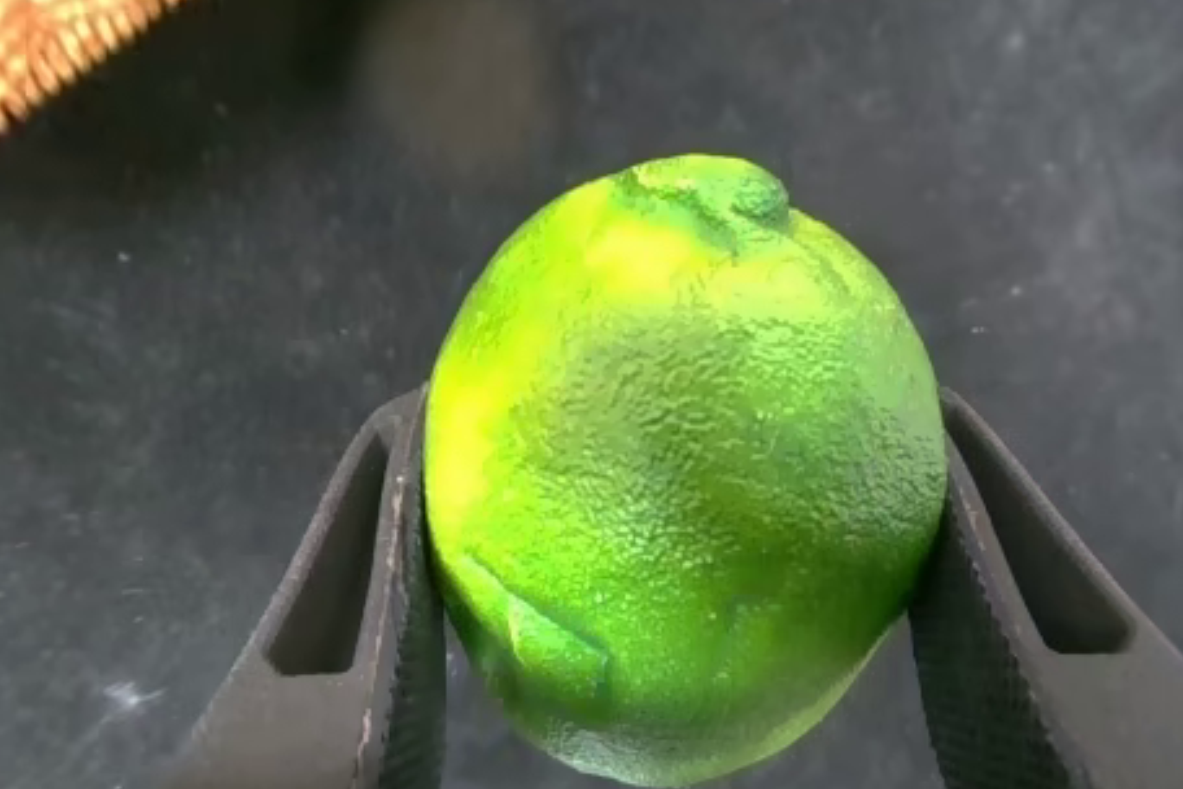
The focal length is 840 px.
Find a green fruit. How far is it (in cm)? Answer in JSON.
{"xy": [686, 455], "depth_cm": 7.2}
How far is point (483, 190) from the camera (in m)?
0.14
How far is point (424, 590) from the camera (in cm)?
8.7
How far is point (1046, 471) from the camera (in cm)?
18.9
